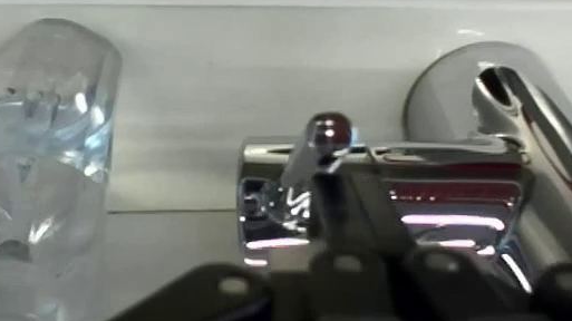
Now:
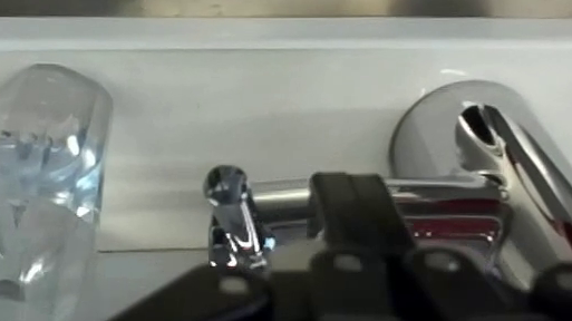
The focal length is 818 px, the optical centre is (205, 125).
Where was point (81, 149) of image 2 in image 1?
[90, 107]
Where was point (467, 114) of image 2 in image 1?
[484, 76]
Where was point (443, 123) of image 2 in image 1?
[459, 84]
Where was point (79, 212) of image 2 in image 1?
[87, 171]
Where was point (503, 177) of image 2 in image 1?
[521, 140]
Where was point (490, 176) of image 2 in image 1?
[508, 139]
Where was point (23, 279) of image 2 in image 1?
[32, 239]
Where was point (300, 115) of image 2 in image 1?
[313, 75]
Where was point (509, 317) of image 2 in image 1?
on the gripper
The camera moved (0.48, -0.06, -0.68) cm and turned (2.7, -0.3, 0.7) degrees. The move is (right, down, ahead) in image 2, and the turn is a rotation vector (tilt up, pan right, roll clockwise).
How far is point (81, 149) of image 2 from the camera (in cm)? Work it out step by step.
Match in image 1: (90, 107)
Lens distortion: small
With the camera's turn undone = (90, 107) rotated by (-2.7, 0.3, -0.7) degrees = (94, 147)
Parallax in x = 94 - 81 = 13 px
Pixels from centre = 94 - 205 = -111 px
Depth = (focal length * move right - pixels from centre * move ahead) / parallax = (818 * 0.48 - (-111) * (-0.68)) / 13 = (392.64 - 75.48) / 13 = 317.16 / 13 = 24.4 cm
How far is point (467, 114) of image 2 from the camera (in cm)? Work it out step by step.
Match in image 1: (484, 76)
Lens distortion: small
With the camera's turn undone = (484, 76) rotated by (-2.7, 0.3, -0.7) degrees = (488, 111)
Parallax in x = 488 - 467 = 21 px
Pixels from centre = 488 - 205 = 283 px
Depth = (focal length * move right - pixels from centre * move ahead) / parallax = (818 * 0.48 - 283 * (-0.68)) / 21 = (392.64 - (-192.44)) / 21 = 585.08 / 21 = 27.9 cm
